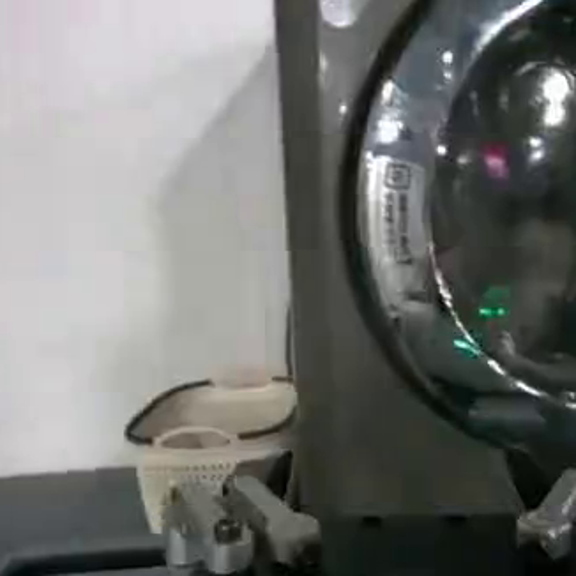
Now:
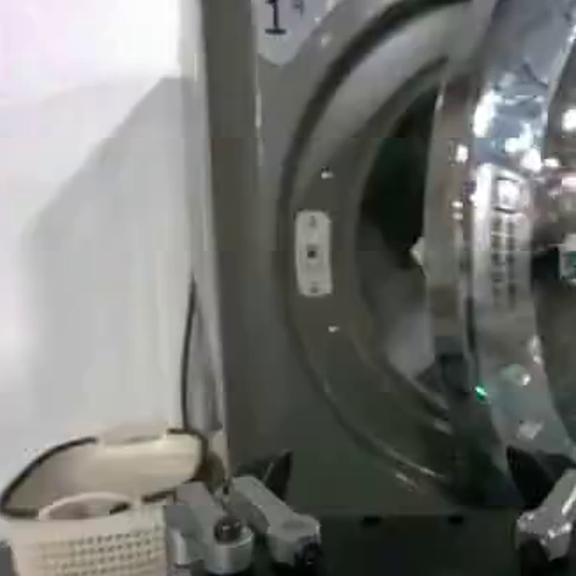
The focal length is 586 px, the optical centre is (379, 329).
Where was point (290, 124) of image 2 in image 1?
[353, 85]
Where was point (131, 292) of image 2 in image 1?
[244, 249]
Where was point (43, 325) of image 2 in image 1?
[169, 279]
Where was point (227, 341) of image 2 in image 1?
[295, 294]
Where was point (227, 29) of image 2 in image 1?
out of view
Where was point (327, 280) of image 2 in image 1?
[389, 237]
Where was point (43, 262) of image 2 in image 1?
[168, 221]
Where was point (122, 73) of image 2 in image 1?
[236, 40]
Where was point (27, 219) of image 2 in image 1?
[155, 183]
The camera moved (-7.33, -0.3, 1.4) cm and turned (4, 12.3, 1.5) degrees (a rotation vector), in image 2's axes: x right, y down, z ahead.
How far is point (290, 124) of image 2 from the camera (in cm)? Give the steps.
In image 1: (353, 85)
Lens distortion: small
With the camera's turn undone = (353, 85) rotated by (-4, -12.3, -1.5) degrees = (220, 127)
Disparity in x = 220 - 290 = -70 px
Pixels from centre = 220 - 379 = -159 px
Depth = (focal length * move right - pixels from centre * move ahead) / disparity = (586 * (-7.33) - (-159) * 1.4) / (-70) = (-4295.38 - (-222.6)) / (-70) = -4072.78 / (-70) = 58.2 cm
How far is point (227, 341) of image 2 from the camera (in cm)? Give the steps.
In image 1: (295, 294)
Lens distortion: small
With the camera's turn undone = (295, 294) rotated by (-4, -12.3, -1.5) degrees = (160, 338)
Disparity in x = 160 - 227 = -67 px
Pixels from centre = 160 - 379 = -219 px
Depth = (focal length * move right - pixels from centre * move ahead) / disparity = (586 * (-7.33) - (-219) * 1.4) / (-67) = (-4295.38 - (-306.6)) / (-67) = -3988.78 / (-67) = 59.5 cm
